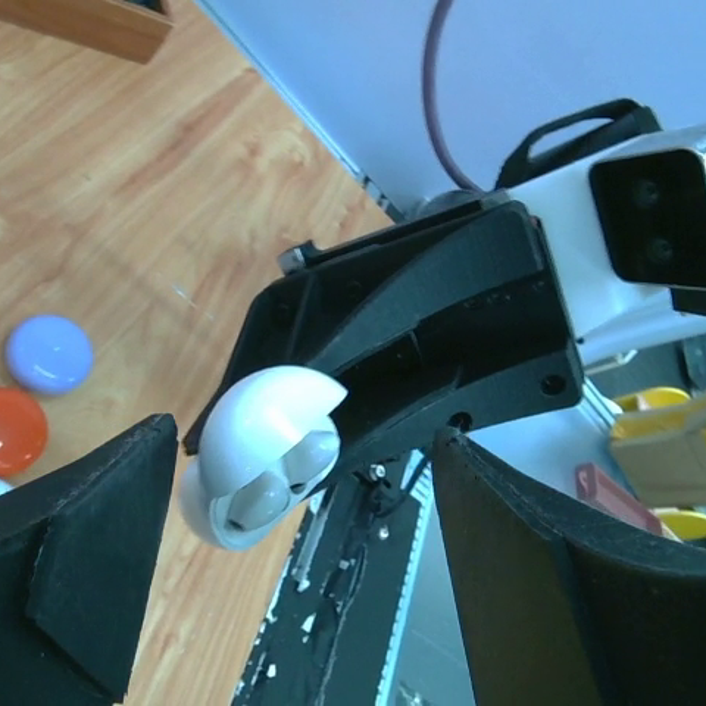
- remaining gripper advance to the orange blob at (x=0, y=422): 8.4 cm
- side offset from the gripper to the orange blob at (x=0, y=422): 16.2 cm left
